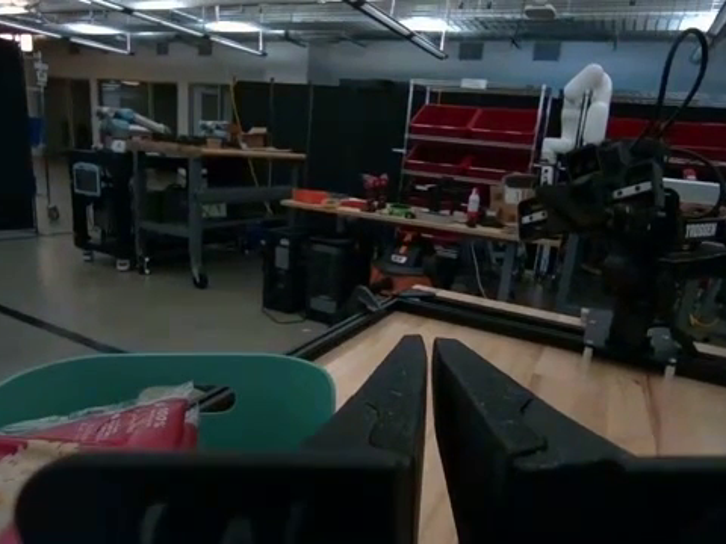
nearer to lens (the point at <371, 138> / the point at <218, 29>) = The point at <371, 138>
distance camera to the point at <230, 345> = 2.7 metres
the point at <214, 448> / the point at <371, 138> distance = 4.2 metres
depth to the point at <214, 448> = 0.3 metres
camera distance the point at <6, 296> minus the point at <725, 434> = 2.6 metres
the point at <6, 296> ↔ the point at <725, 434> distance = 3.6 metres
